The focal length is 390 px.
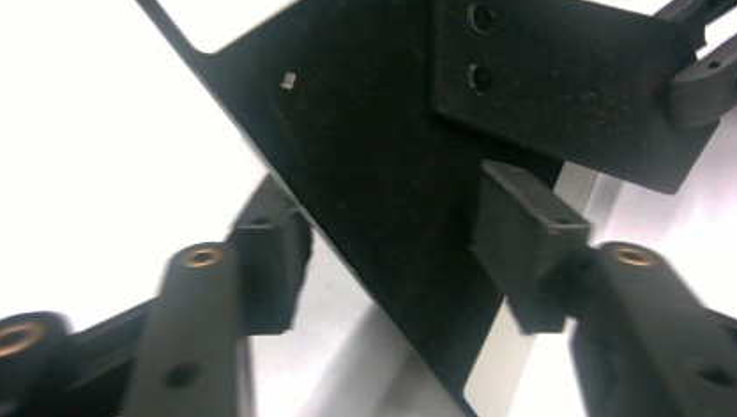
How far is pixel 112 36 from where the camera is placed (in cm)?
22.7

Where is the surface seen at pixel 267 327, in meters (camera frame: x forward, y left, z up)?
(0.082, 0.022, -0.026)

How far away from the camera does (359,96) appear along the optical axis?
90 mm

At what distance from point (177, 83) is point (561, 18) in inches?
7.38

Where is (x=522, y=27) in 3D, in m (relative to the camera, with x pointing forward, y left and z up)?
(0.101, -0.041, 0.048)

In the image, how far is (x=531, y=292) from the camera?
78mm

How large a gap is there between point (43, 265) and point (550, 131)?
0.595 ft

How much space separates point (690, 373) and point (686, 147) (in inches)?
4.95

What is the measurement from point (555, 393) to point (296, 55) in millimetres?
133

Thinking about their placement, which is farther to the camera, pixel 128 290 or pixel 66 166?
pixel 66 166

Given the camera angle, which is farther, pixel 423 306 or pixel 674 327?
pixel 423 306

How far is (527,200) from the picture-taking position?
8.4 cm

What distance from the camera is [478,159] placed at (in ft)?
0.348

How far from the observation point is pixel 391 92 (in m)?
0.094

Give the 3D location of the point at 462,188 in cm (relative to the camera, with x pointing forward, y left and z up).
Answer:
(10.4, -2.5, 0.6)

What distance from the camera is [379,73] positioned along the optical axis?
0.303ft

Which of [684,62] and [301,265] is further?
[684,62]

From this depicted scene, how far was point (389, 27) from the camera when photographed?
0.305 ft

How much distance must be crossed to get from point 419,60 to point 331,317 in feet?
0.300

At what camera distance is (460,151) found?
0.103 m

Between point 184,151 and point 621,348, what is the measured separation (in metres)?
0.182

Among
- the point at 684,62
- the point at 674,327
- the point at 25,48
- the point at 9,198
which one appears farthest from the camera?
the point at 25,48

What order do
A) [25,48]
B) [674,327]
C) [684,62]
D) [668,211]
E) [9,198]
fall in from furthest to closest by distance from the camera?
[25,48] → [668,211] → [9,198] → [684,62] → [674,327]
